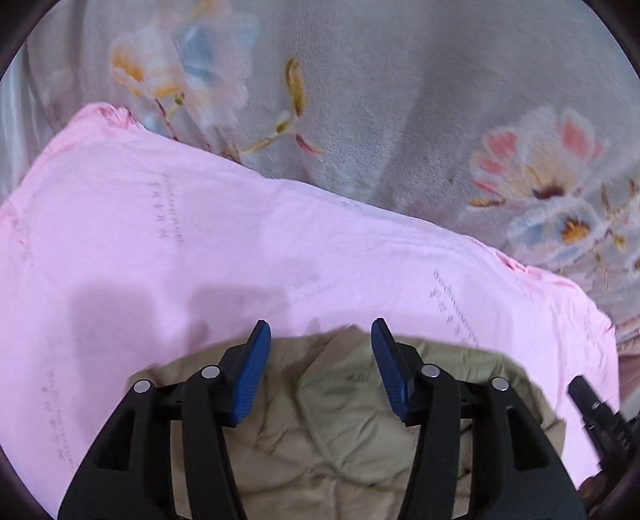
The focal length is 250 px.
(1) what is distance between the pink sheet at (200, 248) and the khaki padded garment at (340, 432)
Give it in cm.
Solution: It comes to 21.5 cm.
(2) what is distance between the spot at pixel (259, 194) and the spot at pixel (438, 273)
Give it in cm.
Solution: It comes to 24.0 cm.
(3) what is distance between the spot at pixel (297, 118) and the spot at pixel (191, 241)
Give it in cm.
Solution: It comes to 18.2 cm.
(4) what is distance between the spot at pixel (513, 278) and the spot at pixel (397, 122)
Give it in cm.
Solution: It comes to 32.0 cm.
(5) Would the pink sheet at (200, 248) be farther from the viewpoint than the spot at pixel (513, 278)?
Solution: no
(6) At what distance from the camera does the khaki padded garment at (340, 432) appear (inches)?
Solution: Looks like 6.1 in.
